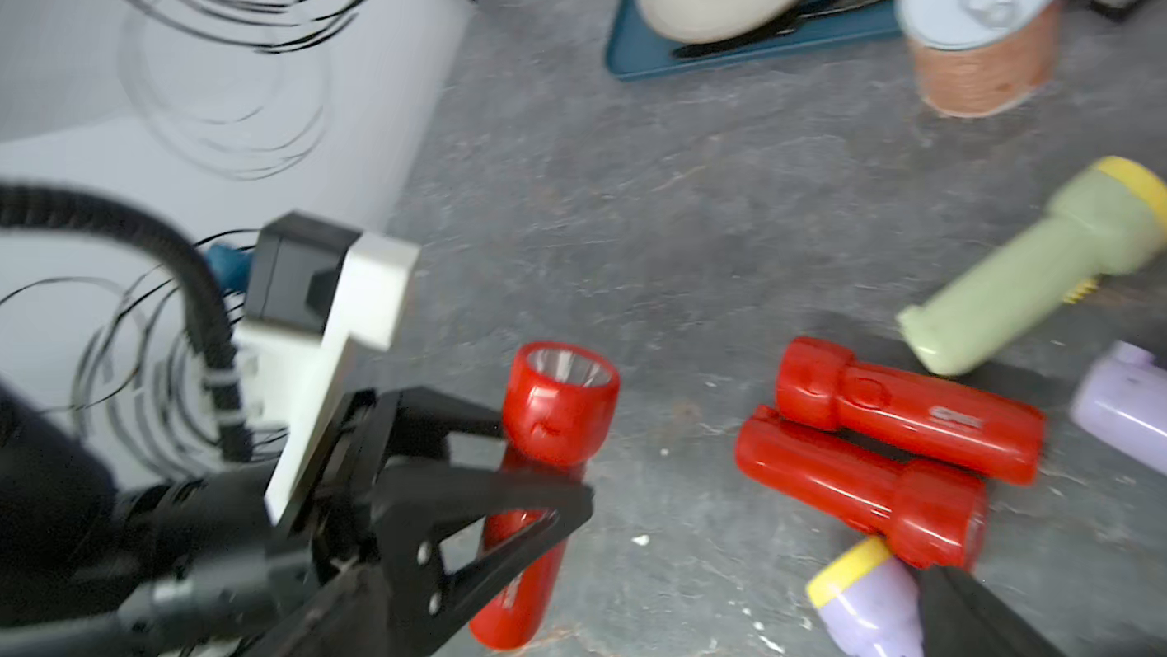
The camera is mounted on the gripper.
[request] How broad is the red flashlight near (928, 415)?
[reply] Roughly 3.4 centimetres.
